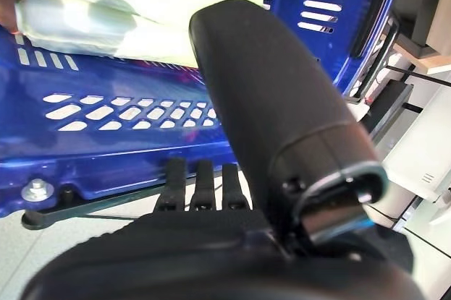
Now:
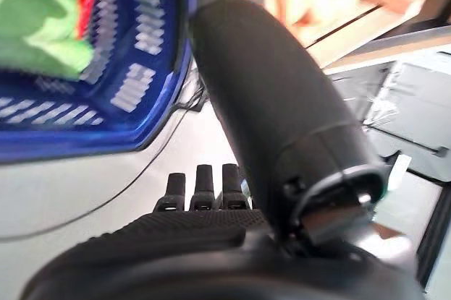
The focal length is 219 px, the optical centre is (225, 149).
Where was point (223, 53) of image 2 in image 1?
on the gripper
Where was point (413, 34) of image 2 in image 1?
out of view
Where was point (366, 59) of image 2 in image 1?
out of view
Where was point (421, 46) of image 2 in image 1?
out of view
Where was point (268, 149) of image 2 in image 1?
on the gripper
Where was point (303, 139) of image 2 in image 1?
on the gripper
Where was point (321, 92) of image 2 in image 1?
on the gripper
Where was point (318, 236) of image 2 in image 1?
on the gripper
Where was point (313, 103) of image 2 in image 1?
on the gripper
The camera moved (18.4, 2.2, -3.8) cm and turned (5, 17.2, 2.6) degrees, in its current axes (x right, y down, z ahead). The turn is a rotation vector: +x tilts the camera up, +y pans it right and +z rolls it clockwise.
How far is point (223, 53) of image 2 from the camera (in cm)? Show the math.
In image 1: it moves with the camera, so can't triangulate
Depth by eye ~ 7.1 cm
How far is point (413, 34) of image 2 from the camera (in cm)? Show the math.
In image 1: out of view, so can't triangulate
Depth by eye ~ 45.7 cm
